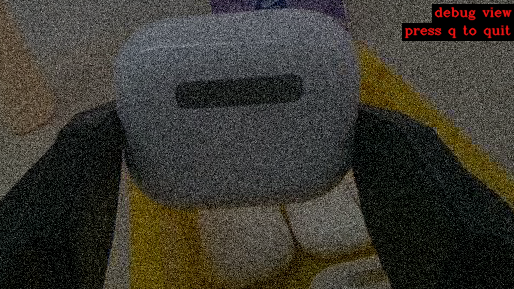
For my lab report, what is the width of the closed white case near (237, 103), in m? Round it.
A grasp on the closed white case near (237, 103) requires a jaw opening of about 0.05 m.
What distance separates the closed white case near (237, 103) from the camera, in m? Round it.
Measured from the camera, the closed white case near (237, 103) is 0.09 m away.
